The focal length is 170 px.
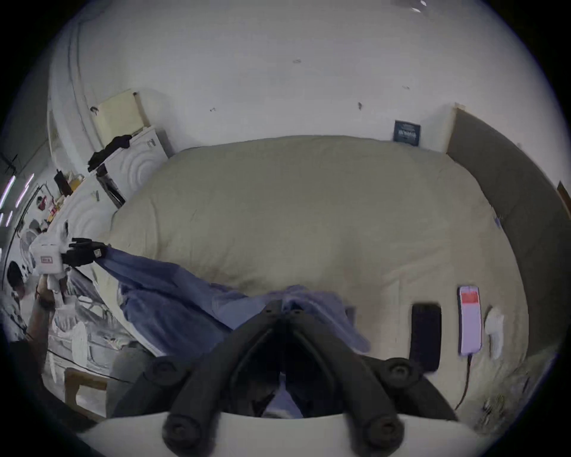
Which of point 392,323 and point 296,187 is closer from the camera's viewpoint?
point 392,323

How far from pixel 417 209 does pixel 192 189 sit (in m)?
0.846

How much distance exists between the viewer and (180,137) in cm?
116.8

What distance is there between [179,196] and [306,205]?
0.551 m

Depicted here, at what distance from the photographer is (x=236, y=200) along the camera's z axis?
547 mm

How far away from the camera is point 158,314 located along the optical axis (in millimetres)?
248

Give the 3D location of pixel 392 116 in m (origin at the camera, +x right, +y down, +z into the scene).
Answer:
(0.619, -0.649, 0.708)

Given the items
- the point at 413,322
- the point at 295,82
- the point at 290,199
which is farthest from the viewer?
the point at 295,82

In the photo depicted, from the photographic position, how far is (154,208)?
2.053ft

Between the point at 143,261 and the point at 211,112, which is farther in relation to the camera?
the point at 211,112

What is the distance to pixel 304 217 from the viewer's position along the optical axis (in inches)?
17.91

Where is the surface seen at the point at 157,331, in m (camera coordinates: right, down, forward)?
(-0.247, 0.197, 0.223)

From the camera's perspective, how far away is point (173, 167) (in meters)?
0.931

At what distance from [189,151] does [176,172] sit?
1.189 feet

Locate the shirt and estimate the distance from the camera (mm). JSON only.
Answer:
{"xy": [172, 294], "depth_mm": 273}

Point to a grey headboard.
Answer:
(501, 174)

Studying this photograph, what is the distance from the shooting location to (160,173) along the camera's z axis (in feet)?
3.038

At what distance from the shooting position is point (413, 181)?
485 mm

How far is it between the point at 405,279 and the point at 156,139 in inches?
70.74
